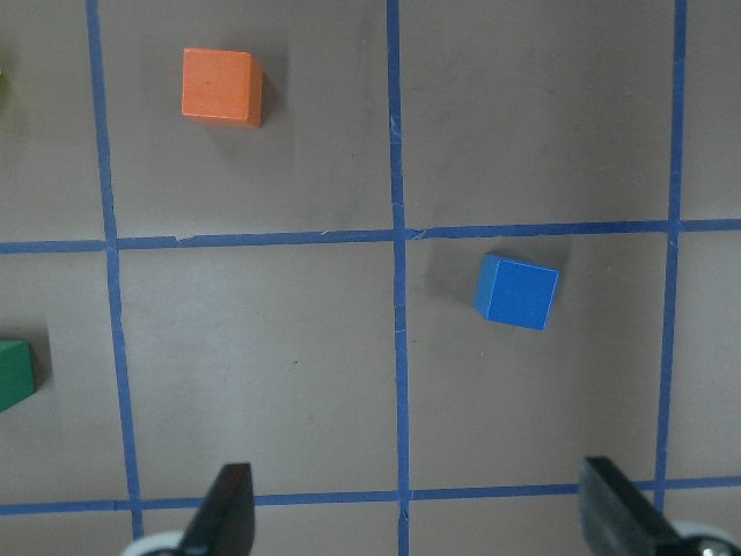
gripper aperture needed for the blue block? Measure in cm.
6.1 cm.
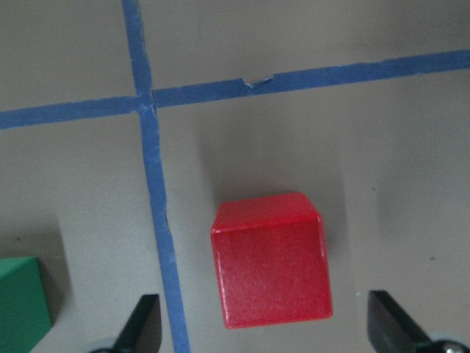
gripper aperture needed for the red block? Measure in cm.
4.9 cm.
